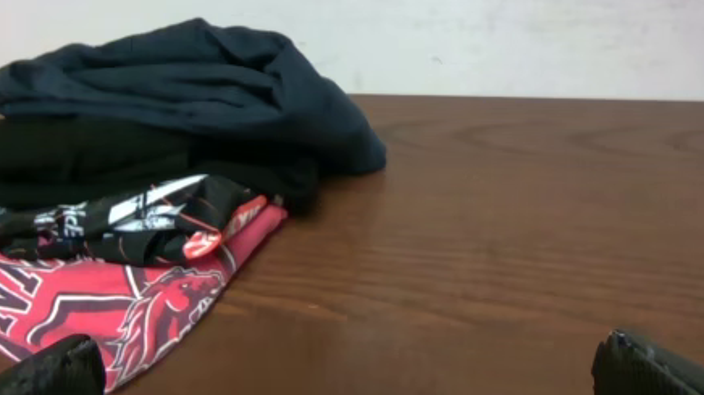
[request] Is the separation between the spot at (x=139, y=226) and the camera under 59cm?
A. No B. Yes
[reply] B. Yes
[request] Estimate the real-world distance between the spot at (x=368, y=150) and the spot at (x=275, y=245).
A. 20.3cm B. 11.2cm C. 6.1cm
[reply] B. 11.2cm
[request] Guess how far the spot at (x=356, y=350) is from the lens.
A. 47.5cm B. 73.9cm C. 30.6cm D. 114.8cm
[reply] C. 30.6cm
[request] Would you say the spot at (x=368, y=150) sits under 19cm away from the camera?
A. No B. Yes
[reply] A. No
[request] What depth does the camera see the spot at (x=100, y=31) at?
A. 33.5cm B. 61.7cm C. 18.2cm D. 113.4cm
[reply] B. 61.7cm
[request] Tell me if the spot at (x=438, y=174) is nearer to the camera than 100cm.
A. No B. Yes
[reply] B. Yes
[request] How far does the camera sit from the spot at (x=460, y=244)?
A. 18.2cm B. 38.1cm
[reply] B. 38.1cm
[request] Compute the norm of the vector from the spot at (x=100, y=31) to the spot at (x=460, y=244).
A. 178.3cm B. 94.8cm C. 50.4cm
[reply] C. 50.4cm
